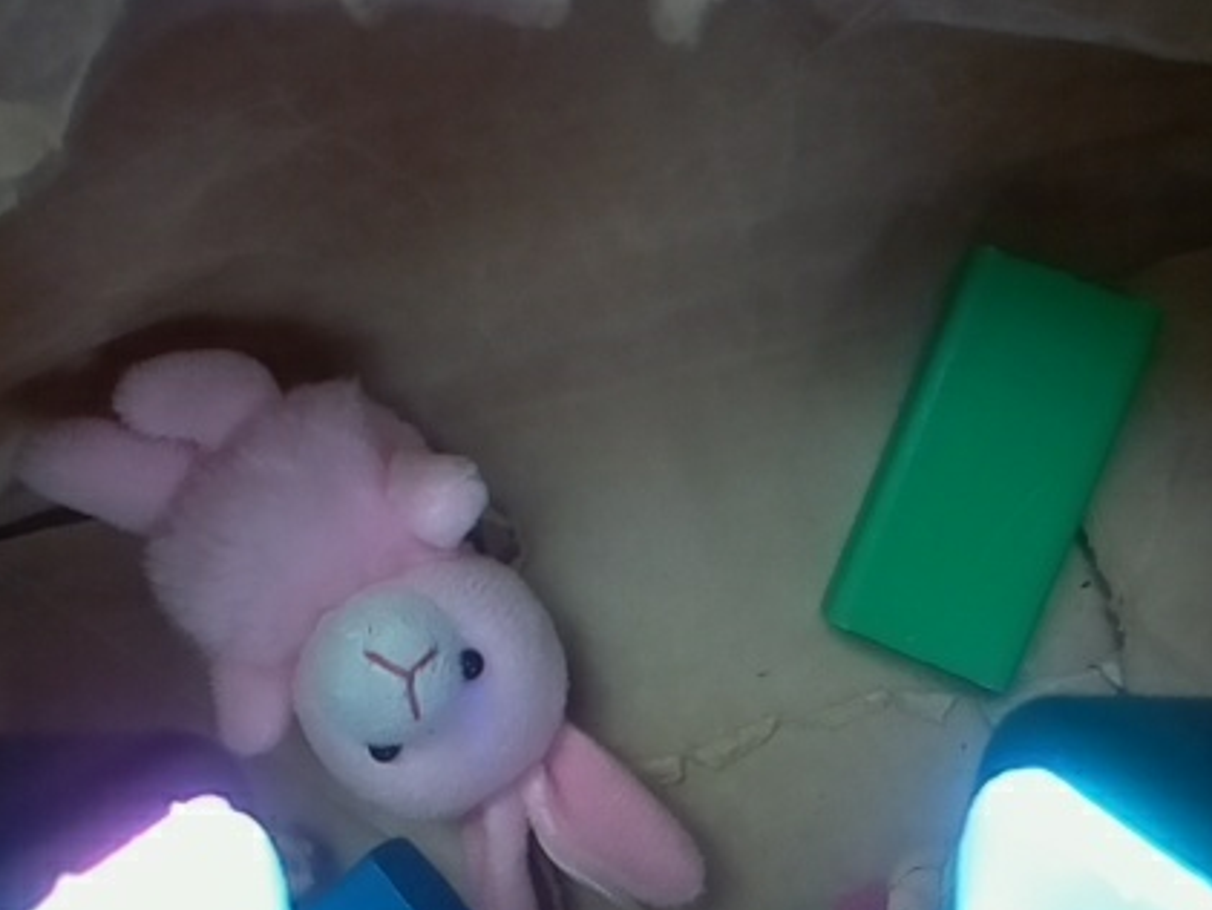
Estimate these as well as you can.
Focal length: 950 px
| the green block at x=997, y=459 aperture needed | 2.9 centimeters |
| the pink plush bunny at x=378, y=609 to the green block at x=997, y=459 dist | 8.8 centimeters |
| longest extent of the green block at x=997, y=459 | 5.9 centimeters |
